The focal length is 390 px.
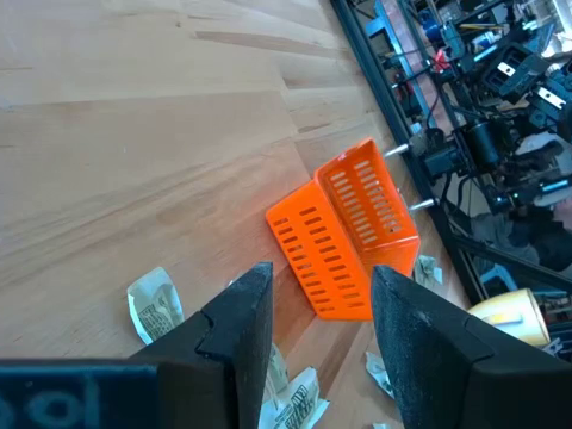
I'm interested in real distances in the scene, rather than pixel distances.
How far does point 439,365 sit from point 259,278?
0.145ft

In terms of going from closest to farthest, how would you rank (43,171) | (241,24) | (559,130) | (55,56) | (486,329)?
(486,329) → (43,171) → (55,56) → (241,24) → (559,130)

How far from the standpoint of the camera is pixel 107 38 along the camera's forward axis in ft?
0.717

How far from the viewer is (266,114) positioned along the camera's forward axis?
338mm

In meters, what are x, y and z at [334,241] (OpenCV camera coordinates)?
(0.030, 0.017, 0.244)

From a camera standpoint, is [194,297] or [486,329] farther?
[194,297]

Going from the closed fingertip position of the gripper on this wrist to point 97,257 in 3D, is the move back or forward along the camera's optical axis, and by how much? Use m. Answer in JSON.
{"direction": "forward", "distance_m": 0.059}

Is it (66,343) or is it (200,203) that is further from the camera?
(200,203)

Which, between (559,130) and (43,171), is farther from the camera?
(559,130)

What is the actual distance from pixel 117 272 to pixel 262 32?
1.007 ft

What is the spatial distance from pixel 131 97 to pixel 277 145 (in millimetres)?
139

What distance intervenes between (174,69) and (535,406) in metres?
0.265

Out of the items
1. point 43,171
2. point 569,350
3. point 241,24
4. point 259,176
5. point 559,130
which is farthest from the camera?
point 569,350

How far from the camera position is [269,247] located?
0.272 metres

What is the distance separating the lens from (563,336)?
643mm

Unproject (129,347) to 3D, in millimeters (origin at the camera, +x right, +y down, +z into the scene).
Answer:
(-67, 57, 165)

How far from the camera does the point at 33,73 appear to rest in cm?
17.5

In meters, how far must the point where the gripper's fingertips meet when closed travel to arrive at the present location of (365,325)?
0.254

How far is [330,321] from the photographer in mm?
301

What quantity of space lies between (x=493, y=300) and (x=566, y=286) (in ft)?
0.411

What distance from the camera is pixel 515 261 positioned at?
0.651 meters

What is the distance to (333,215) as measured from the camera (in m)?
0.237

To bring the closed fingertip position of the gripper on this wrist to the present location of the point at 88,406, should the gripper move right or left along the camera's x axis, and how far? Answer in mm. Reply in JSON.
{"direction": "left", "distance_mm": 30}

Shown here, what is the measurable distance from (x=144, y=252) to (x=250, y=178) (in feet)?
0.376

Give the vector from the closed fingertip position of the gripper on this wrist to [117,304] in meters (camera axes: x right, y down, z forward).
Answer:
(-0.085, 0.019, 0.058)

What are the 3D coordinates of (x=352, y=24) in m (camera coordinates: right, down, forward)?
(0.115, -0.331, 0.671)

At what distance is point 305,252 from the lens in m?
0.263
